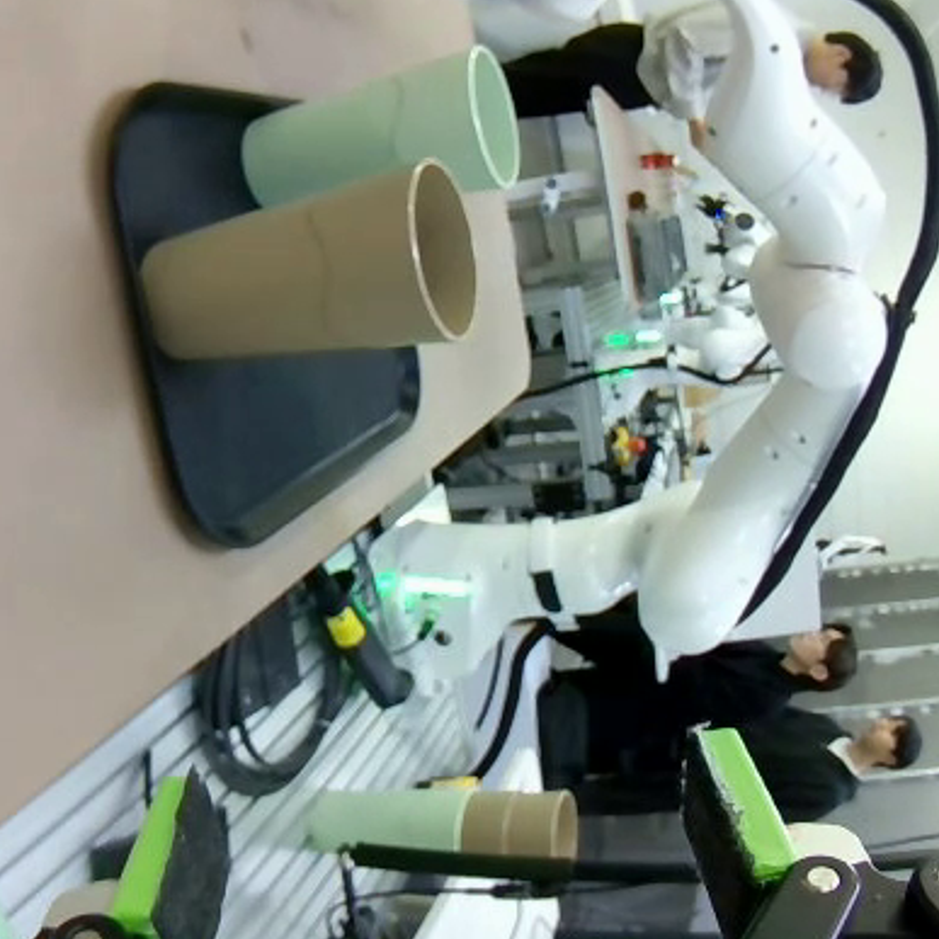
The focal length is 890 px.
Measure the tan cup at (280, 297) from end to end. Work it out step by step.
Physical size ≈ 16.5 cm
Opposite edges: (157, 335), (470, 241)
Size in the image = √((470 − 157)² + (335 − 241)²) = 327 px
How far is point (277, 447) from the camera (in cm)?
54.9
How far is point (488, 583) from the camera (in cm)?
97.6
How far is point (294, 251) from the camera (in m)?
0.388
